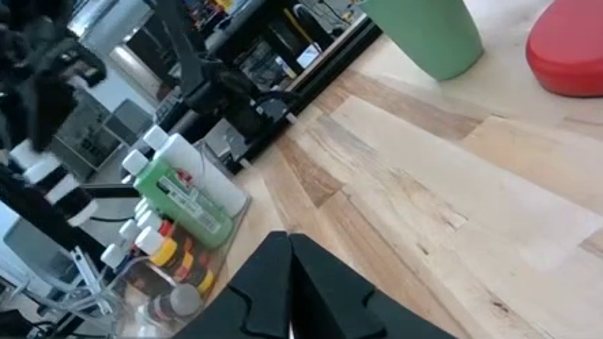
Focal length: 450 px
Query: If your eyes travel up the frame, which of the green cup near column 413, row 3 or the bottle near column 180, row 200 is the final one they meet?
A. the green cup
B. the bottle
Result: A
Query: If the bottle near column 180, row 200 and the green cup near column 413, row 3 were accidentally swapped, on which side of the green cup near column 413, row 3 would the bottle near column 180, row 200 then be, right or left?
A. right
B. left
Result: A
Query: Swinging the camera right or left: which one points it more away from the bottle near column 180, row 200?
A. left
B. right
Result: B
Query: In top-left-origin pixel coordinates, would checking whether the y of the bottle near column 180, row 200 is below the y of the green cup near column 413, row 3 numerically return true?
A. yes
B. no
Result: B
